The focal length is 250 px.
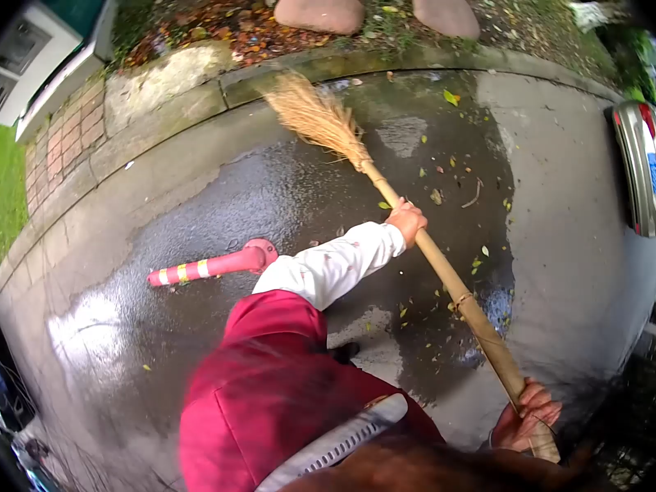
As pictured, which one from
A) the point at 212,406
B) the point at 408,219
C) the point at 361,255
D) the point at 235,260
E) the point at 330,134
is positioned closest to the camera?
the point at 212,406

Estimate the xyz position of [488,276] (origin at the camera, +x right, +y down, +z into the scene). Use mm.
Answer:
(1040, 196, 1394)

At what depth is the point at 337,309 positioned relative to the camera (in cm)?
136.3

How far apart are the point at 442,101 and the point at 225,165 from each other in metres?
1.324

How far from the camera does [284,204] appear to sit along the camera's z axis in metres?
1.228

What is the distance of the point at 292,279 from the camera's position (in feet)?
1.066

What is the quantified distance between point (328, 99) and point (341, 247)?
1.013 meters

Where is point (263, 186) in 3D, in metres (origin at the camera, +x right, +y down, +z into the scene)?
(-0.322, -0.300, 1.223)

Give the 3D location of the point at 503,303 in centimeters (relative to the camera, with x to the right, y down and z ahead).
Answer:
(121.4, 39.4, 141.1)

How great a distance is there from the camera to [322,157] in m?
1.234

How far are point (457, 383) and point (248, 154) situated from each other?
200.2 centimetres

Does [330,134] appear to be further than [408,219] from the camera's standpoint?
Yes

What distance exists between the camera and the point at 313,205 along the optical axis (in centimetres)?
123.9

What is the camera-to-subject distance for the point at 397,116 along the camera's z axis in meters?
1.245

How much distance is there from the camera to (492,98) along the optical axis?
50.96 inches

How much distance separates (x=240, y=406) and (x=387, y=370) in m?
1.421

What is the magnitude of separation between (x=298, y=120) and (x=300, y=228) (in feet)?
1.763

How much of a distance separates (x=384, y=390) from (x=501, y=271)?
1.554 metres

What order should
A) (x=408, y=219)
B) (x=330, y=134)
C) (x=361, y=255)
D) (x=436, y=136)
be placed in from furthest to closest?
(x=436, y=136) > (x=330, y=134) > (x=408, y=219) > (x=361, y=255)

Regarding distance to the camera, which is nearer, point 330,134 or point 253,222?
point 330,134

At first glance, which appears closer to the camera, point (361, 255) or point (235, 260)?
point (361, 255)

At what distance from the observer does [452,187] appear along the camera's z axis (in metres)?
1.303

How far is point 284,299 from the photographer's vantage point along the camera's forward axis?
0.924 ft
